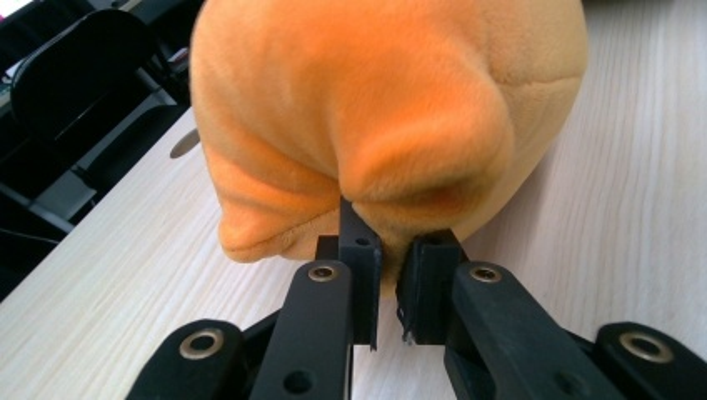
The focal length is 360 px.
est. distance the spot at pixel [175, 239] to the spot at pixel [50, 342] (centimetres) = 10.9
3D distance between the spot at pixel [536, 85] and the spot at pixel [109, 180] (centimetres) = 134.8
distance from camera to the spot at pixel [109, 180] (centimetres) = 115.4
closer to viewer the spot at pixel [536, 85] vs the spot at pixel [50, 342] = spot at pixel [536, 85]
